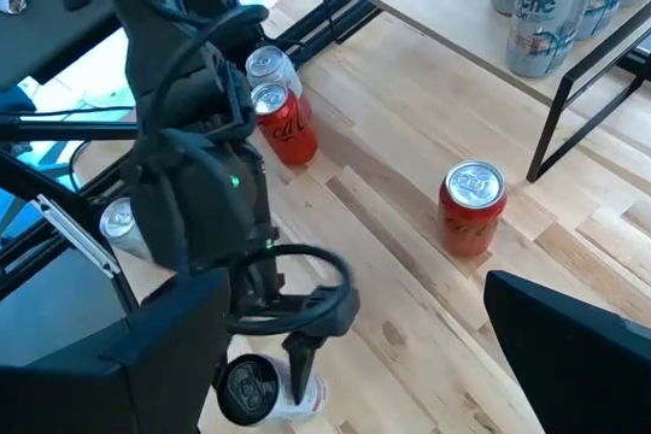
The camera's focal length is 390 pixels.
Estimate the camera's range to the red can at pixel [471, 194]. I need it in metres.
0.373 m.

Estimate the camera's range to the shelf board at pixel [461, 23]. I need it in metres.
0.438 m.

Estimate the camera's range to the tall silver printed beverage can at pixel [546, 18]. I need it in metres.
0.321 m.

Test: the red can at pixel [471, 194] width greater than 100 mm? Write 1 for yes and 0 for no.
0

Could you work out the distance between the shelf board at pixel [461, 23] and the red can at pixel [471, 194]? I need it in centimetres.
20.8 cm.

